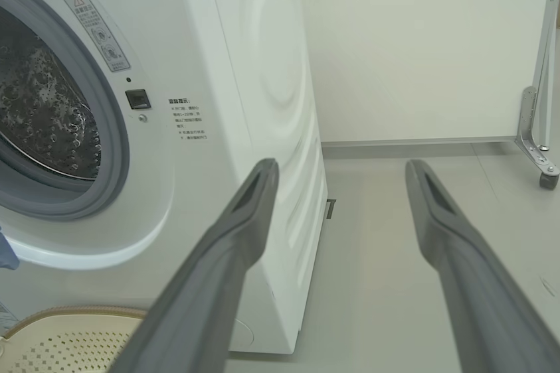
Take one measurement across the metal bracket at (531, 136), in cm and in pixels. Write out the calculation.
Physical size ≈ 26.0 cm
Edge pixels: (522, 101), (545, 187)
Size in pixels = sqrt((545 - 522)^2 + (187 - 101)^2) = 89 px
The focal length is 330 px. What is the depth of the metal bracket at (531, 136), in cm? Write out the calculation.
Distance from the camera = focal length * physical size / size in pixels = 330 * 26.0 / 89 = 96.4 cm
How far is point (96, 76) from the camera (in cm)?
34.1
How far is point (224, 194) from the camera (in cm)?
36.9
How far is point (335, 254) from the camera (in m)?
0.78
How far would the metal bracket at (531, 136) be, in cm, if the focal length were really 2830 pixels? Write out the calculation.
Distance from the camera = focal length * physical size / size in pixels = 2830 * 26.0 / 89 = 826.7 cm
